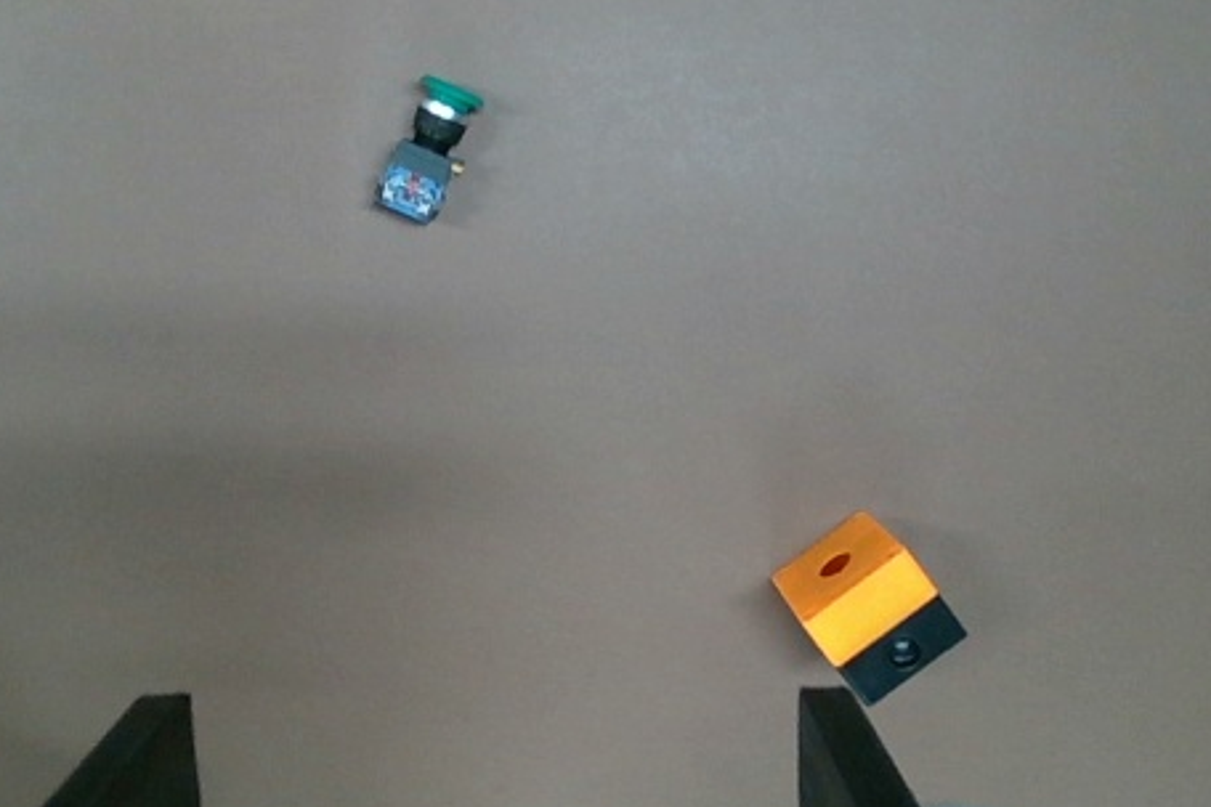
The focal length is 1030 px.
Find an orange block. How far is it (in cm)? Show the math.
Location: (856, 585)
Edges: (803, 623), (904, 549)
Size in pixels = sqrt((904 - 803)^2 + (623 - 549)^2) = 125 px
Actual size: about 7.0 cm
Distance from the camera = focal length * actual size / size in pixels = 1030 * 7.0 / 125 = 57.7 cm
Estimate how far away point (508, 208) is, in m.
0.61
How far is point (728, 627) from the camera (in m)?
0.65
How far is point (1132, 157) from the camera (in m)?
0.62
